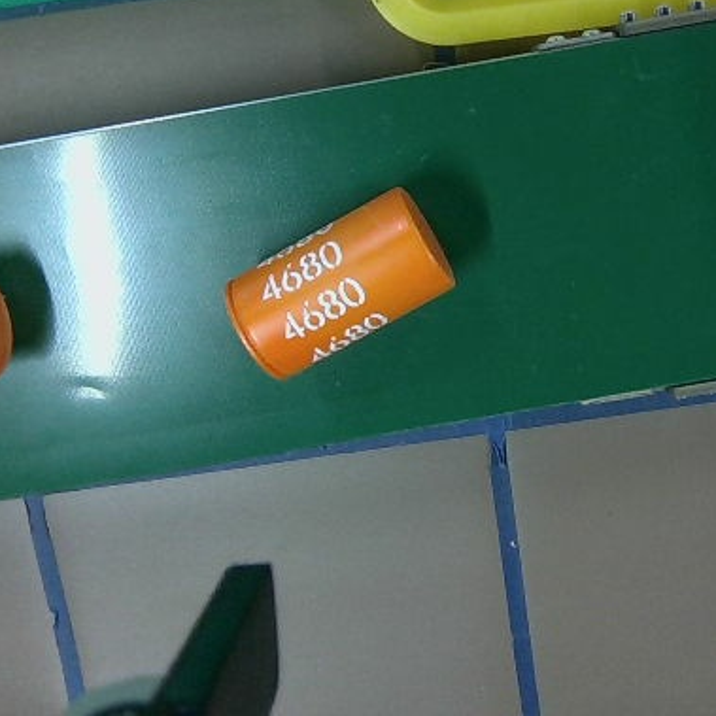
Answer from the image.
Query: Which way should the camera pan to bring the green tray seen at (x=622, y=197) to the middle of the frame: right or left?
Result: Right.
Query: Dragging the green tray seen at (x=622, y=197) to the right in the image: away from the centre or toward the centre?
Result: Away from the centre.
